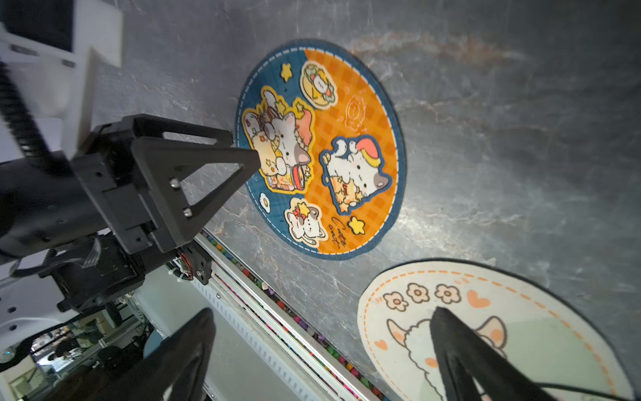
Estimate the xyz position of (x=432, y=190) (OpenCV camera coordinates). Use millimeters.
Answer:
(77, -4, 154)

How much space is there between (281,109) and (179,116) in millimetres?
163

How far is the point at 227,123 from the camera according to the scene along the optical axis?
237mm

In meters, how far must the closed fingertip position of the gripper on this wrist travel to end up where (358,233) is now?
0.108

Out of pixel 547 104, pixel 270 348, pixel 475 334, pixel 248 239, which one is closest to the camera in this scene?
pixel 475 334

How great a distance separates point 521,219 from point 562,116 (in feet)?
0.179

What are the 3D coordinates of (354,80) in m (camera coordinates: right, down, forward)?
(0.024, -0.076, 0.156)

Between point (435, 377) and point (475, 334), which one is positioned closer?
point (475, 334)

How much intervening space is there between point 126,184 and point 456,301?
0.760 ft

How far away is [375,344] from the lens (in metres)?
0.226

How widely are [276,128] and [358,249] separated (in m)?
0.126

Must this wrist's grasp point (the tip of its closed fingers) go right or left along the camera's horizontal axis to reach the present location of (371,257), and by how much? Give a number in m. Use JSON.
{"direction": "right", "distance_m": 0.045}

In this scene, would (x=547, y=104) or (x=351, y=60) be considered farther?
(x=351, y=60)

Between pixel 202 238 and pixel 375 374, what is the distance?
29.1 cm

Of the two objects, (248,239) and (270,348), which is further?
(270,348)

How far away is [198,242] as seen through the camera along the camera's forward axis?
362 millimetres

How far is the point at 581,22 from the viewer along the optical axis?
0.099 m

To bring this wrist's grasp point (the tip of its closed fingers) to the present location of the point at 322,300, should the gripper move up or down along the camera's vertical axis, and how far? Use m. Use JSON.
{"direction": "down", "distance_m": 0.056}

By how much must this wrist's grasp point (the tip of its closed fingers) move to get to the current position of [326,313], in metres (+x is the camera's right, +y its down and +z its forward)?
(0.006, 0.071, 0.158)

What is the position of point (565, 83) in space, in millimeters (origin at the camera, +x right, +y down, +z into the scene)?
(118, -51, 107)

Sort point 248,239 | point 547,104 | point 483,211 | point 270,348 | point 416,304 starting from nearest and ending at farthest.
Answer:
point 547,104 → point 483,211 → point 416,304 → point 248,239 → point 270,348

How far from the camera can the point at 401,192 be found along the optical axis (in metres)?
0.165

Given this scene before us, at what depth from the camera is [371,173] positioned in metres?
0.172

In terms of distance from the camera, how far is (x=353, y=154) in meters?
0.175

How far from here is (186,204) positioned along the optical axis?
0.144 metres

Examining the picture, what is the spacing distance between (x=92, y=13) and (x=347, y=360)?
0.342m

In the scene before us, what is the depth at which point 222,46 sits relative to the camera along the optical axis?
0.679 feet
